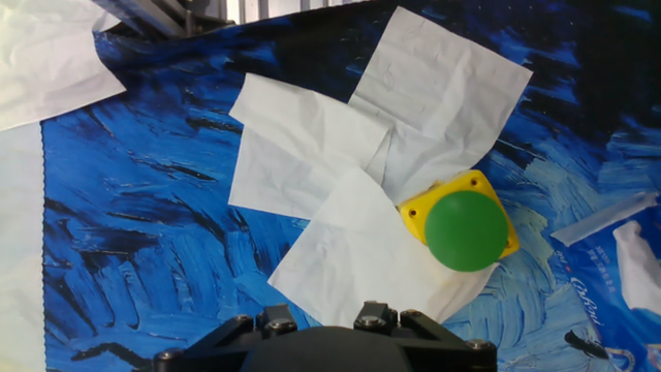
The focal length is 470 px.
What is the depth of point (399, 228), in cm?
41.6
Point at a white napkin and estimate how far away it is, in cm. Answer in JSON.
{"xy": [356, 261], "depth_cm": 43.1}
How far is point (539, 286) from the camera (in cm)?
42.1
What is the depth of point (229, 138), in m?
0.441
